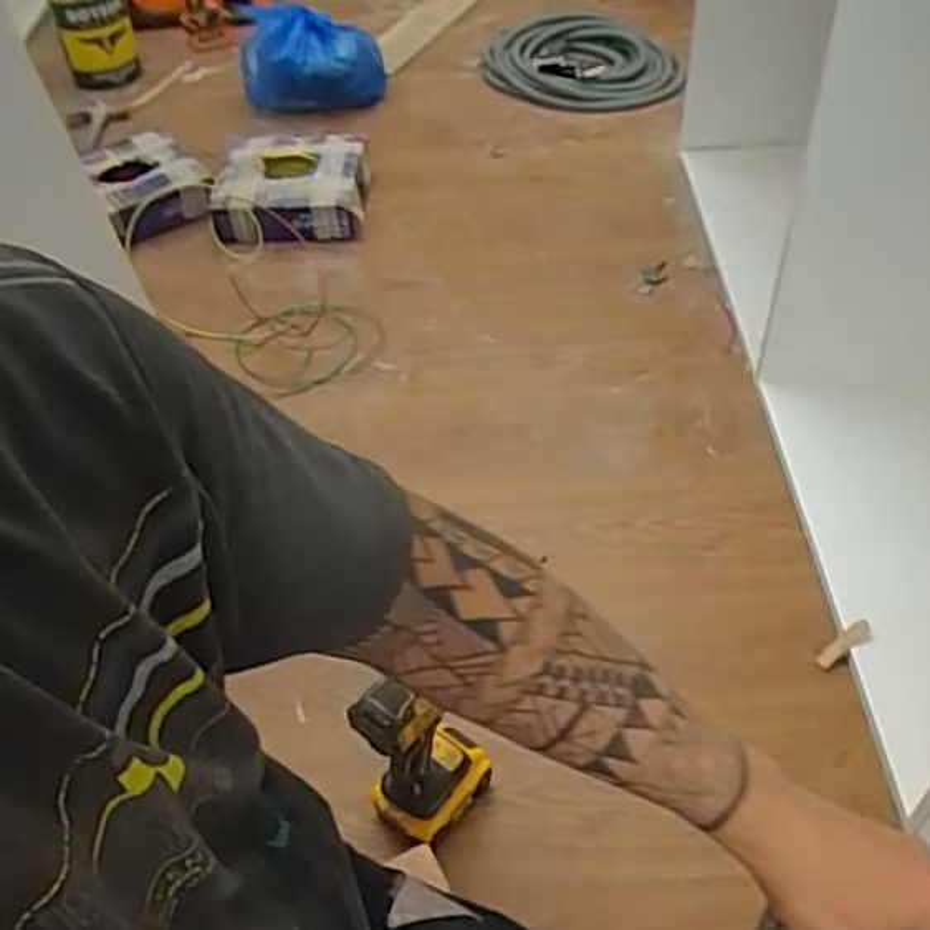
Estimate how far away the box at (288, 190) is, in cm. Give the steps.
Opposite edges: (210, 191), (368, 191)
True size ~ 29.0 cm
Apparent size = 368 - 210 = 158 px
Focal length ~ 980 px
Distance = focal length * true size / apparent size = 980 * 29.0 / 158 = 179.9 cm
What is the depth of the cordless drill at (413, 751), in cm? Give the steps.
Opposite edges: (349, 706), (463, 813)
True size ~ 15.1 cm
Apparent size = sqrt((463 - 349)**2 + (813 - 706)**2) = 156 px
Distance = focal length * true size / apparent size = 980 * 15.1 / 156 = 94.9 cm
